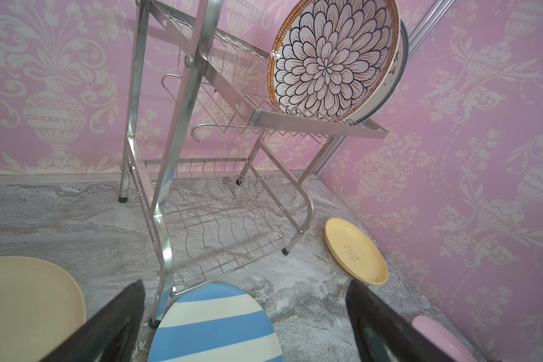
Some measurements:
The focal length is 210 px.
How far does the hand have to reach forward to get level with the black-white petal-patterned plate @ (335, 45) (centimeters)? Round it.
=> Approx. 32 cm.
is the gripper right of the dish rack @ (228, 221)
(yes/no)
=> Yes.
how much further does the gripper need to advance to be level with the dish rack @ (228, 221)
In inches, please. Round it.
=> Approx. 14 in.
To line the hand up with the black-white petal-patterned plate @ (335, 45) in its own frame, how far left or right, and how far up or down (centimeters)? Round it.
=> 15 cm right, then 11 cm up.
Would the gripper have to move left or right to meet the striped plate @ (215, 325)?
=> Left.
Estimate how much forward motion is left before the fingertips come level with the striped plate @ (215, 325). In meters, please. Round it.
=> Approx. 0.13 m.
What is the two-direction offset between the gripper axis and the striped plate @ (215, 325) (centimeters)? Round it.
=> 5 cm left, then 27 cm down.
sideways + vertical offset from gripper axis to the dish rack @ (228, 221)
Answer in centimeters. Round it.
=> 4 cm left, then 24 cm down.
